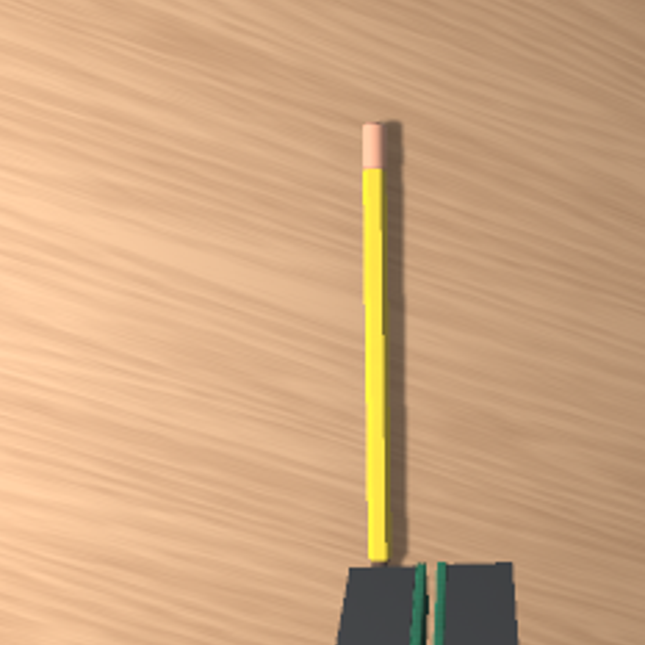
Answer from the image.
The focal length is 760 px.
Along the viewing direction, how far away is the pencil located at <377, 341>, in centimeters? Looks like 24.2 centimeters.
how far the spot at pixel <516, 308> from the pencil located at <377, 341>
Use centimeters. Best guess: 4.7 centimeters.
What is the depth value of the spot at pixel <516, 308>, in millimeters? Close to 244 millimeters.
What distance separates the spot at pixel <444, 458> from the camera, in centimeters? I'd estimate 24.8 centimeters.
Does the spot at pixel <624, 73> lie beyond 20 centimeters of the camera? Yes.
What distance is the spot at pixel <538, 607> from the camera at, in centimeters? It's about 24.6 centimeters away.
